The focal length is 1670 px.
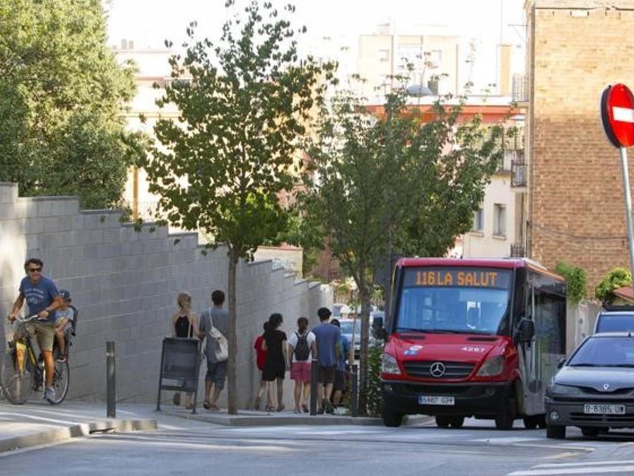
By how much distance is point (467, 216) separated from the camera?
123ft

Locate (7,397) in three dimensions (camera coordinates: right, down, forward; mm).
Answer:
(-3774, 1945, 20334)

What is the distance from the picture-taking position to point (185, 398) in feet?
88.0

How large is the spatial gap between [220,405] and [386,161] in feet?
17.4

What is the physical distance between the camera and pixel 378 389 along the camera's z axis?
2908 centimetres

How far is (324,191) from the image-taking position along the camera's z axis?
30550 mm

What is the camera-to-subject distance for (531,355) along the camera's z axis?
83.3 ft

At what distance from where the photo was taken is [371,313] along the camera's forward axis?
57.9 meters

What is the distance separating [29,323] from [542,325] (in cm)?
967

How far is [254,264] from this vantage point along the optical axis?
31598 mm

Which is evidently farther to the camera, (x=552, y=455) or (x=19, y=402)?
(x=19, y=402)

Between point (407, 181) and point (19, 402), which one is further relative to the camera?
point (407, 181)

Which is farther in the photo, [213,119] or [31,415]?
[213,119]

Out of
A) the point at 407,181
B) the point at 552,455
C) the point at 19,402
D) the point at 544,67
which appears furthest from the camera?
the point at 544,67

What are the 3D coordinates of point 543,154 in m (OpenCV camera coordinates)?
(7.69, -2.82, 56.87)

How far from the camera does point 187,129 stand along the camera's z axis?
948 inches

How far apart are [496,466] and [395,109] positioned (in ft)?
59.1

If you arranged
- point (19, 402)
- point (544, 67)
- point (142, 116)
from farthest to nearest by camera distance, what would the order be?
point (544, 67) > point (142, 116) > point (19, 402)

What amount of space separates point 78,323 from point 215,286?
705 cm

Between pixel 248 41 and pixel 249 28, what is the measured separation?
216 mm

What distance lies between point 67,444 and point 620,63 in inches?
1687

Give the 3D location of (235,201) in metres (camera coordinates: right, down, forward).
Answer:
(-1.17, -0.53, 24.04)

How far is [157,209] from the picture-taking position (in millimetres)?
24912
